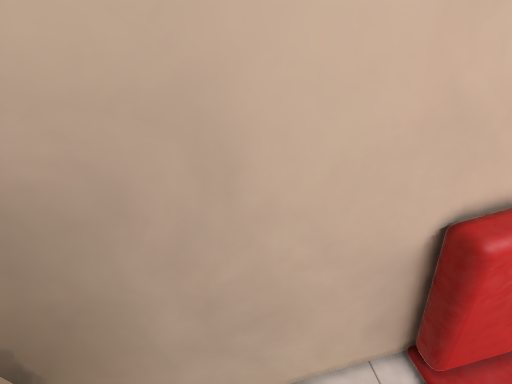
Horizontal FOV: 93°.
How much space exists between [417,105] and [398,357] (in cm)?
102.5

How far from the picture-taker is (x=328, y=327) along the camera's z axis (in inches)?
32.19

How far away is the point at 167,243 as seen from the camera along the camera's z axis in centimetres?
53.5

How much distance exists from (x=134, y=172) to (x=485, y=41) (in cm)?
65.6

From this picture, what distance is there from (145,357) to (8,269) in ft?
1.483

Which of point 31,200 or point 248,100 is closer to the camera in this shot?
point 248,100

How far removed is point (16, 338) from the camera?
612 millimetres

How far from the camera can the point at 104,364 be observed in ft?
2.383

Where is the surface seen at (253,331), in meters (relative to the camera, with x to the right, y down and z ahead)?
(-0.008, 0.435, 0.760)

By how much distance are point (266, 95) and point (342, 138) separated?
0.172 metres

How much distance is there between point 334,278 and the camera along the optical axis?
2.259 feet

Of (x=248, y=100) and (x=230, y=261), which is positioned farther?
(x=230, y=261)

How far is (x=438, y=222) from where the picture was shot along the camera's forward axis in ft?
2.090

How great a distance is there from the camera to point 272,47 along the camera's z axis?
0.375 meters

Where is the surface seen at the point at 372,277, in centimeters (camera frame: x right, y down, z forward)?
(34.1, 25.0, 71.4)

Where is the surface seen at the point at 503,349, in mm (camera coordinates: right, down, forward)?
(853, 543, 840)

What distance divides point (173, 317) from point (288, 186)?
48.6 centimetres

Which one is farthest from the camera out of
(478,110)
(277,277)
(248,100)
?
(277,277)

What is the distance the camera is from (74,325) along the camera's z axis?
2.037ft

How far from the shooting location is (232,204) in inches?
20.05

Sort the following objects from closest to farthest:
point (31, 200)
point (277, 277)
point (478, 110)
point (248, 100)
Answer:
point (248, 100) < point (31, 200) < point (478, 110) < point (277, 277)

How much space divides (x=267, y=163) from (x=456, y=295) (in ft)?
2.099

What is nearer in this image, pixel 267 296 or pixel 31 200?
pixel 31 200
